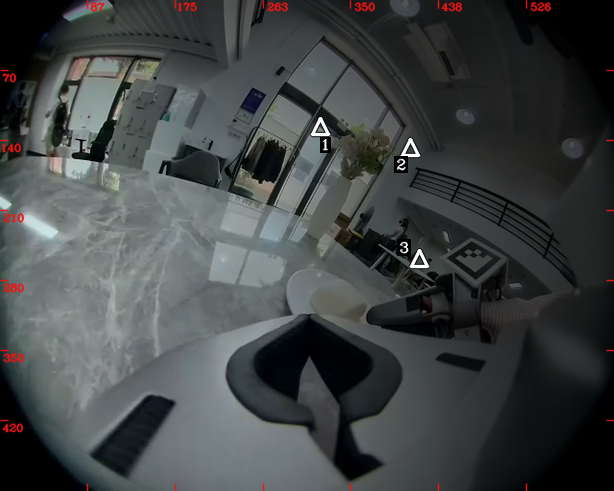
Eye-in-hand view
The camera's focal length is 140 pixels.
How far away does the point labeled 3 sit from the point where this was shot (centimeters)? 608
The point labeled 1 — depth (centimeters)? 286
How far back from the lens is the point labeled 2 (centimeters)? 352
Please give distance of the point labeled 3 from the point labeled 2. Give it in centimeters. 511
